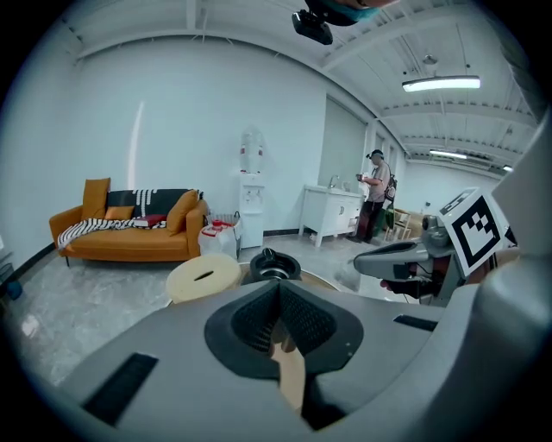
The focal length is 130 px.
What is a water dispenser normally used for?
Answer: Serving drinking water.
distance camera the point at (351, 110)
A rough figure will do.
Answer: 2.1 meters.
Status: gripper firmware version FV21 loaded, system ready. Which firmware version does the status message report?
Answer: FV21
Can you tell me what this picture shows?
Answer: It is a wide, fisheye view past a gripper into a bright white-walled room with furniture along the walls and someone standing in the background.
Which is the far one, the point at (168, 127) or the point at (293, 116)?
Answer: The point at (293, 116).
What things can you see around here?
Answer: I can see an orange sofa with cushions, a water dispenser, a white sink cabinet, a standing person, ceiling lights, a round pale lid-like object and a black-and-white marker.
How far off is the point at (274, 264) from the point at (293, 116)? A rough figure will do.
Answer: 2.0 meters.
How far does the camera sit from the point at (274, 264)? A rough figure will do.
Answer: 0.3 meters.
